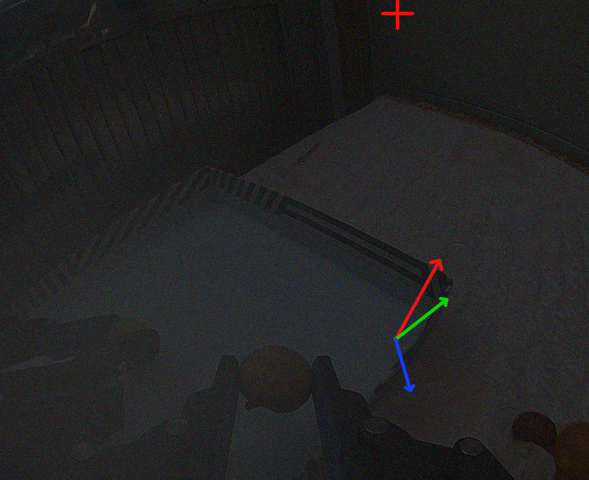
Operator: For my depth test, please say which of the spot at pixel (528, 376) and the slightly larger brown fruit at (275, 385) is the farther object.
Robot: The spot at pixel (528, 376).
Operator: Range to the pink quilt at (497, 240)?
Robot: About 223 mm.
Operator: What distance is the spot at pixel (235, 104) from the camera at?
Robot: About 460 mm.
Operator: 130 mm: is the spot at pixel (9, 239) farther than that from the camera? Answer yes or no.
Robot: Yes.
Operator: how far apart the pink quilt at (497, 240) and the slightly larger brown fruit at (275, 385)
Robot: About 220 mm.
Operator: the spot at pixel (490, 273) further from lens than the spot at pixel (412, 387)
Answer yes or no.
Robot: Yes.
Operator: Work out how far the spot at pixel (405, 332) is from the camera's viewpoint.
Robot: About 169 mm.
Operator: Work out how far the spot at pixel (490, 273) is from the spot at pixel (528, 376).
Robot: About 82 mm.
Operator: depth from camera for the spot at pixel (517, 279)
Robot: About 191 mm.
